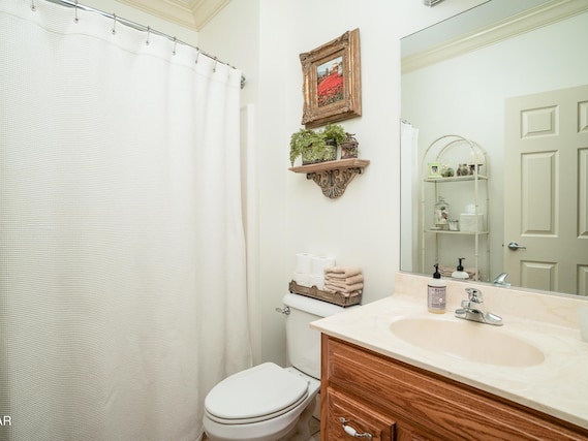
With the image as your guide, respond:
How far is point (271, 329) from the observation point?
6.02 ft

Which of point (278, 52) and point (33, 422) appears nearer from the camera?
point (33, 422)

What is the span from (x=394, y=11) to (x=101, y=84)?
132 centimetres

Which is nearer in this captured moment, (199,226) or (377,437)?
(377,437)

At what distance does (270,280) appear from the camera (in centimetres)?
183

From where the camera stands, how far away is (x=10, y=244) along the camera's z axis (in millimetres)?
1097

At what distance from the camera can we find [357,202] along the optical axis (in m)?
1.55

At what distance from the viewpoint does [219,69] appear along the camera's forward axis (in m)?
1.66

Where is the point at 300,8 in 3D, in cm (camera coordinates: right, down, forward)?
(4, -126, 182)

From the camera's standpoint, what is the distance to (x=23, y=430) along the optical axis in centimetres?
112

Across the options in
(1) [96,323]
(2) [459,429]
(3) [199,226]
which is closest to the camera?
(2) [459,429]

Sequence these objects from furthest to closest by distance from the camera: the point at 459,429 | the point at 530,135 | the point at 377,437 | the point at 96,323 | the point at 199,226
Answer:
the point at 199,226
the point at 96,323
the point at 530,135
the point at 377,437
the point at 459,429

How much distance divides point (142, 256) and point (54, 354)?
469 millimetres

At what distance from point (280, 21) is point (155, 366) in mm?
2013

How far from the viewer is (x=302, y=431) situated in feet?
4.67

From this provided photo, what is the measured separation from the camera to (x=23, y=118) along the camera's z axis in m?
1.11

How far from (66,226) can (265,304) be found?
104 cm

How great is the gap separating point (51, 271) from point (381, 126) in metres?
1.51

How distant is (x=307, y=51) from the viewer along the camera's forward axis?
1783mm

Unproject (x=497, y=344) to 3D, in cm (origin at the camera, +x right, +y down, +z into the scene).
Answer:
(64, 39, 97)

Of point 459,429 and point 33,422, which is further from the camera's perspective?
point 33,422

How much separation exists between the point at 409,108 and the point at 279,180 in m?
0.84

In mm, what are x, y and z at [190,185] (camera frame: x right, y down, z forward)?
(-511, -174, 1523)
